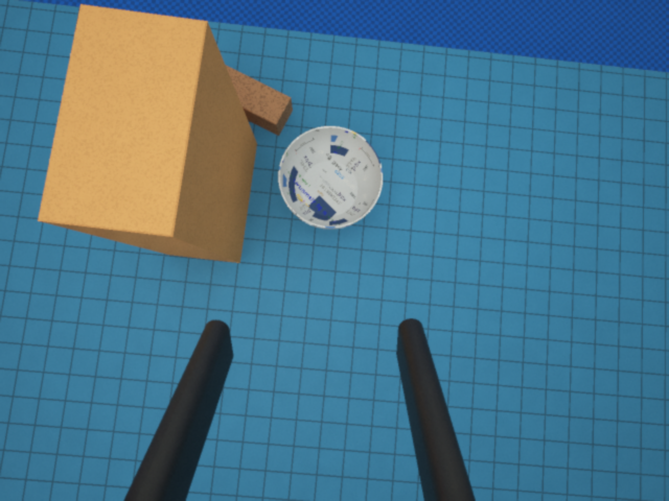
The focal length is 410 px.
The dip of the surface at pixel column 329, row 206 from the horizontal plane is 0°.
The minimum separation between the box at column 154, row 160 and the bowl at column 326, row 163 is 31 mm.
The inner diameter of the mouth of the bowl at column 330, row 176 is 88 mm.
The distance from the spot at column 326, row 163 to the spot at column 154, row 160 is 207 mm.
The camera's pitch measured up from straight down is 6°.
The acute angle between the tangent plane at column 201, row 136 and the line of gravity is 0°.
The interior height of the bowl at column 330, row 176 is 41 mm.
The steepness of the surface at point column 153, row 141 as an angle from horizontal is 0°.
